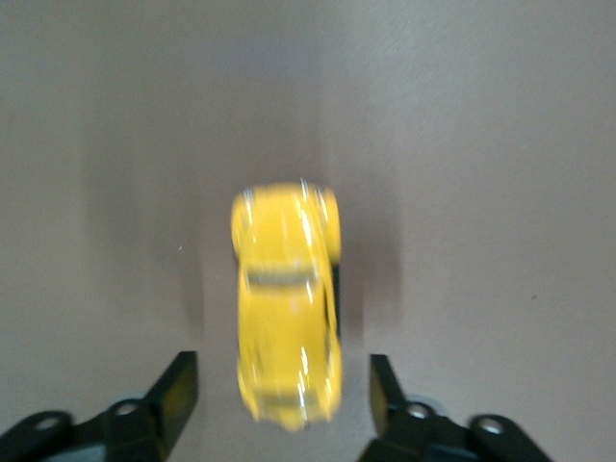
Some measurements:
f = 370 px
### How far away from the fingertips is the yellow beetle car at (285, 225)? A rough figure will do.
7 centimetres

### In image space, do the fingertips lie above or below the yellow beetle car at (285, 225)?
below

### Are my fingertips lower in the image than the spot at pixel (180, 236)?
yes

